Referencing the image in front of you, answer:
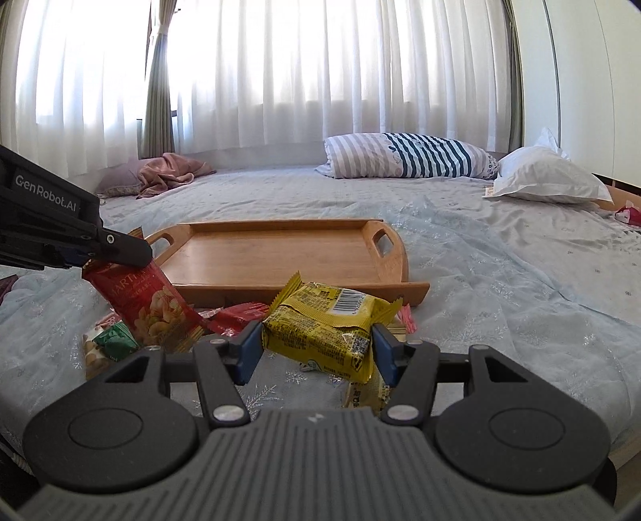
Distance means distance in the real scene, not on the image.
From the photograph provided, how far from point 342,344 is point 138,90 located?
1984 mm

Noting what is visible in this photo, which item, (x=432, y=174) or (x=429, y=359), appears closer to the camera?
(x=429, y=359)

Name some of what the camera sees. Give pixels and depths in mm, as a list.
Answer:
- yellow snack packet (324, 324): 135 mm

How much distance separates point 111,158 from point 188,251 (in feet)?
4.25

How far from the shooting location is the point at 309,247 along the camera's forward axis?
44.2 centimetres

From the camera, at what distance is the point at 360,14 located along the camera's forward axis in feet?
4.51

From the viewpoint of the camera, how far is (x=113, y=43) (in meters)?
1.02

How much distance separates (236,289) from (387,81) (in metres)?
1.71

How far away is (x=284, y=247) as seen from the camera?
44.3 centimetres

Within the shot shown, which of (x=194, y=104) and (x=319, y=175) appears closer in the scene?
(x=319, y=175)

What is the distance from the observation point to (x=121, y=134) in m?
1.26

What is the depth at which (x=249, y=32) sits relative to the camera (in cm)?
145.1

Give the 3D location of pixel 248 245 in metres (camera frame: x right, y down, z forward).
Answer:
(-0.107, -0.016, 0.455)

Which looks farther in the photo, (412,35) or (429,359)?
(412,35)

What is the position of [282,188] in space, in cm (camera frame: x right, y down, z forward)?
(-12.6, -24.0, 103.8)

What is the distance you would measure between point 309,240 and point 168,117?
1660 mm

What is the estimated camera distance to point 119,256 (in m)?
0.14

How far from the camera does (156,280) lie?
0.568ft
